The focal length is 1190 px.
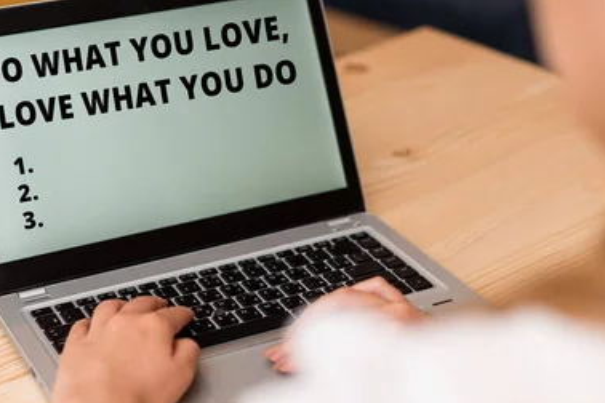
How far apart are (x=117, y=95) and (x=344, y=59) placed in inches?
20.0

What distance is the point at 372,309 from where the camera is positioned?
0.93 meters

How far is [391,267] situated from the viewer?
1.05 meters

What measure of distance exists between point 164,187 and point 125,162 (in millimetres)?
42

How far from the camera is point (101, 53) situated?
1080mm

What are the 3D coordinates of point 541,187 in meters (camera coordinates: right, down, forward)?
(0.25, -0.01, 1.24)

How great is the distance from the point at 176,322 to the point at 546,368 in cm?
50

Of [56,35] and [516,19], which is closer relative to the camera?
[56,35]

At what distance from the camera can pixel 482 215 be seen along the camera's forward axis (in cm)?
118

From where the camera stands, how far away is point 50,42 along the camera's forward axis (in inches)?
41.7

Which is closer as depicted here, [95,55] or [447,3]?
[95,55]

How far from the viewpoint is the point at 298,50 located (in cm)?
115

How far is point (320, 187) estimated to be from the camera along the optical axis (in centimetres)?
115

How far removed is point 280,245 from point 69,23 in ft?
0.91

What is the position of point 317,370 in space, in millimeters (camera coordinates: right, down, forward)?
(7, 74, 523)

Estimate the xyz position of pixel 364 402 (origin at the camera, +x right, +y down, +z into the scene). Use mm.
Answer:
(25, 82, 489)

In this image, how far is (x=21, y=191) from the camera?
1.03m

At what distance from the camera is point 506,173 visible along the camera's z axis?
4.15ft

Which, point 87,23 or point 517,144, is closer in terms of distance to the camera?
point 87,23

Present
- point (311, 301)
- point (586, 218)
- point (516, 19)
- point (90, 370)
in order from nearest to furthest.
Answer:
point (90, 370) → point (311, 301) → point (586, 218) → point (516, 19)

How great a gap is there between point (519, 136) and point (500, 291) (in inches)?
13.2

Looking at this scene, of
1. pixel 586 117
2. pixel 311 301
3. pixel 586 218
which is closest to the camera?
pixel 586 117

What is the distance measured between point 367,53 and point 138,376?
0.80m
